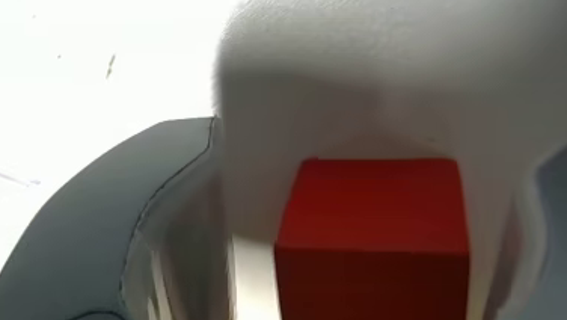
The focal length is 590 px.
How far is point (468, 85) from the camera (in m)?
0.137
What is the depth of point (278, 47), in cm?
14.6
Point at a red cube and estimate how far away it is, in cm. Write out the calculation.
Pixel: (373, 283)
Edges: (275, 258), (468, 258)
Size in pixels = 468 - 275 = 193 px
True size ~ 3.9 cm
Distance = focal length * true size / size in pixels = 590 * 3.9 / 193 = 11.9 cm
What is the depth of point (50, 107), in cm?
17.4
